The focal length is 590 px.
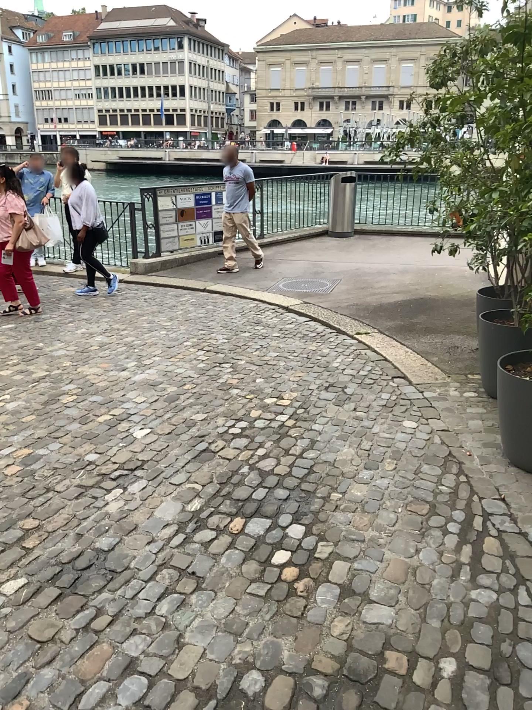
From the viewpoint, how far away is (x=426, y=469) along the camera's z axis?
3168mm

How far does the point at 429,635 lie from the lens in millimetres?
2035

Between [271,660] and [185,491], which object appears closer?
[271,660]

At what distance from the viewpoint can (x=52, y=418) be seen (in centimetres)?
372

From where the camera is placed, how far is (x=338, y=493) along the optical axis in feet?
9.54

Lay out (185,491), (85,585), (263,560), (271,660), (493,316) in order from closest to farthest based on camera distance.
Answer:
1. (271,660)
2. (85,585)
3. (263,560)
4. (185,491)
5. (493,316)

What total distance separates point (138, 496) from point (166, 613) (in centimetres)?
82

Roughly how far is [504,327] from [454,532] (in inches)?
75.5

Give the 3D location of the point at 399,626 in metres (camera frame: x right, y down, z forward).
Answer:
(0.47, 0.98, 2.06)

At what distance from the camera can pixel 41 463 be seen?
3164mm

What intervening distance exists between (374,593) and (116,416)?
2.13m

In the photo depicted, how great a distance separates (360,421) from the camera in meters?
3.74

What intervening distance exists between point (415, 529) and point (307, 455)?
82 cm

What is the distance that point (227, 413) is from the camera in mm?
3830

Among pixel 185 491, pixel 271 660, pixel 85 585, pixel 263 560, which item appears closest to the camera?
pixel 271 660

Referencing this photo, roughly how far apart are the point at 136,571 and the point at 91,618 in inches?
11.0

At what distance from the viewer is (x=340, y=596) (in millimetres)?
2203

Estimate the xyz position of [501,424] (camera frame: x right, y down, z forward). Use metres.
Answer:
(1.25, 0.41, 3.13)

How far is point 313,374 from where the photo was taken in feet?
14.9

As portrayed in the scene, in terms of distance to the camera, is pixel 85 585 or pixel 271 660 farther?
pixel 85 585

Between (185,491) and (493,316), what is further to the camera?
(493,316)

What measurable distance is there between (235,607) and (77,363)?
3091mm

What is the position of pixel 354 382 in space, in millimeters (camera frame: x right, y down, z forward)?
(668, 264, 4387)
